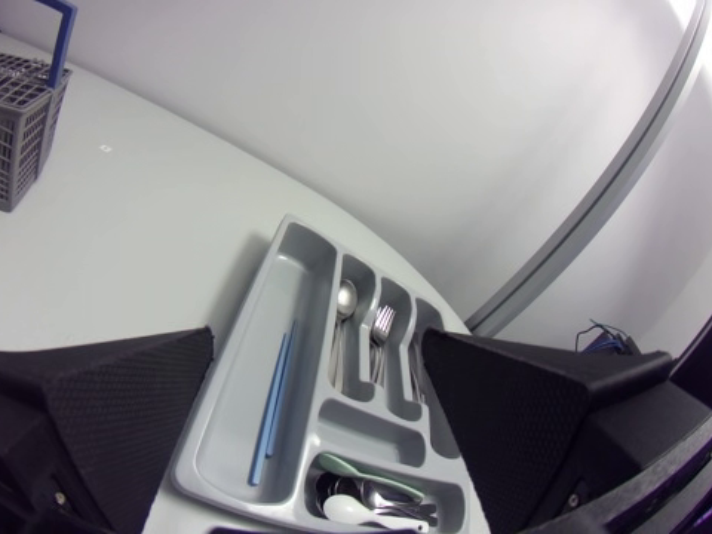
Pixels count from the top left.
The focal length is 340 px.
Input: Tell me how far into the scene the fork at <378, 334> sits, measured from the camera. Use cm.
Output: 45.7 cm
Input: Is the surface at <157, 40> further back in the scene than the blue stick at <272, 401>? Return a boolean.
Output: True
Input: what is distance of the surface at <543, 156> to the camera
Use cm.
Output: 72.8 cm
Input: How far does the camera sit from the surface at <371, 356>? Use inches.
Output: 16.8 in
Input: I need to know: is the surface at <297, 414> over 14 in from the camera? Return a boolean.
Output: False
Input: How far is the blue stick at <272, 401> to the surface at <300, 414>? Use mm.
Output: 34 mm
